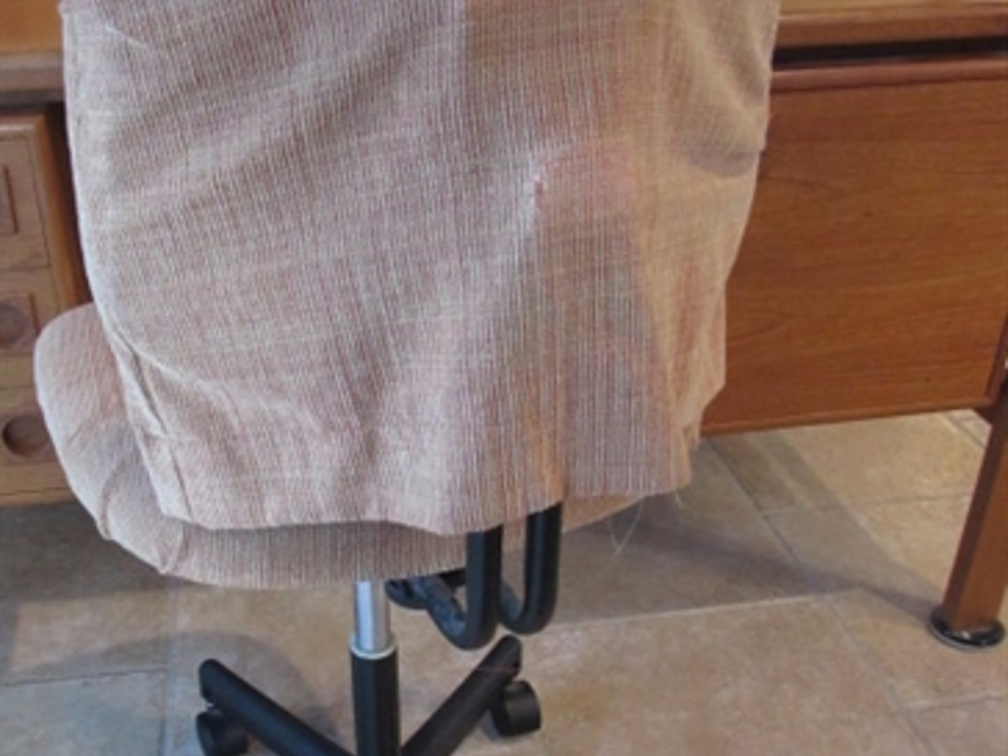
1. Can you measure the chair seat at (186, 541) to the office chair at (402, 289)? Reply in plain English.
It comes to 23.8 centimetres.
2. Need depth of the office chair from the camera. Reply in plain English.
Looks like 92.9 centimetres.
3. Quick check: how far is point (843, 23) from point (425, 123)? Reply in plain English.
Estimated: 64.0 centimetres.
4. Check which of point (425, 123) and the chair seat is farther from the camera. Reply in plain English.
The chair seat.
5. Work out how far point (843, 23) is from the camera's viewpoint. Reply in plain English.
Somewhere near 137.4 centimetres.
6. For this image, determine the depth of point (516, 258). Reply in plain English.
91.6 centimetres, roughly.
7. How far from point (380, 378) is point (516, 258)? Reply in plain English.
roughly 10.7 centimetres
